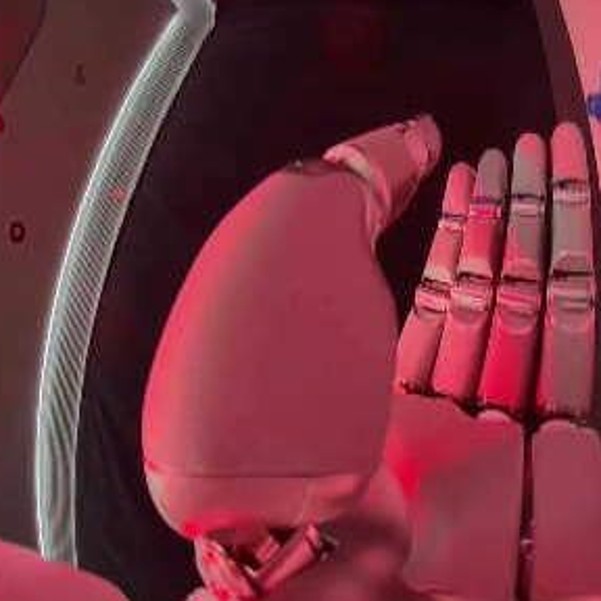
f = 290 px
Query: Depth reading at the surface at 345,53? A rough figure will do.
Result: ~0.79 m
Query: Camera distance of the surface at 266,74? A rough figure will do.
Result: ~0.98 m
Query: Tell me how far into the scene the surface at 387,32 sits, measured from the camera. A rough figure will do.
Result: ~0.71 m
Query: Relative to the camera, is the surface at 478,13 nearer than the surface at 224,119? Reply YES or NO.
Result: YES
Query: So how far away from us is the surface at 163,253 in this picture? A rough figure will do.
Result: ~1.19 m
